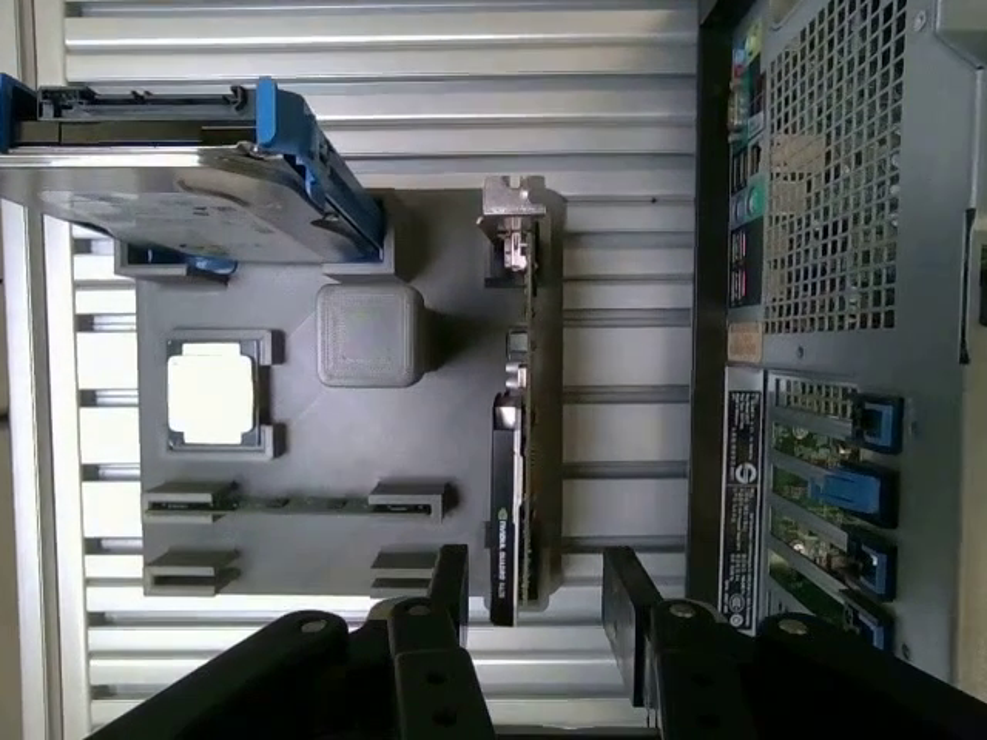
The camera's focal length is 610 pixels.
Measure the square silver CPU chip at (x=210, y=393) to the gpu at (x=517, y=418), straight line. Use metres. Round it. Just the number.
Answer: 0.16
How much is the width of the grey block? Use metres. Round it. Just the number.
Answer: 0.03
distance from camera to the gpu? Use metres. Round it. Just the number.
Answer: 0.24
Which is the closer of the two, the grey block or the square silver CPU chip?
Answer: grey block
